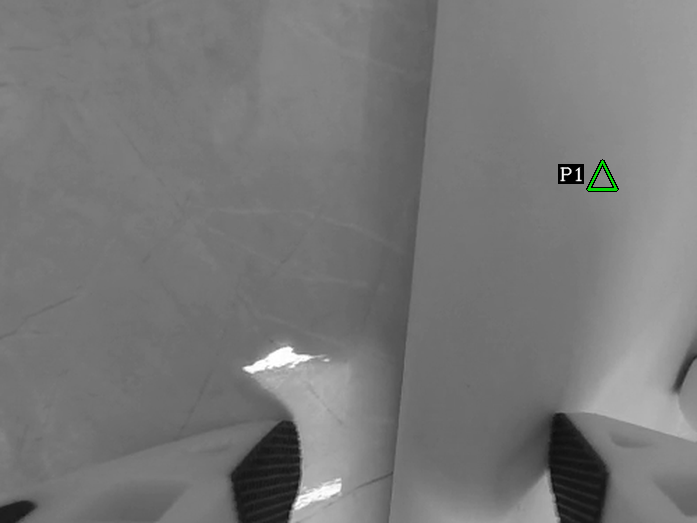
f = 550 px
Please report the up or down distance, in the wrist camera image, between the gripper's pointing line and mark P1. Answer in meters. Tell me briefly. Should be 0.040 meters up.
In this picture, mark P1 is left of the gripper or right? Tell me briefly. Going by the photo, right.
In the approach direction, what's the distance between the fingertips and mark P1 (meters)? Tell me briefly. About 0.021 meters, forward only.
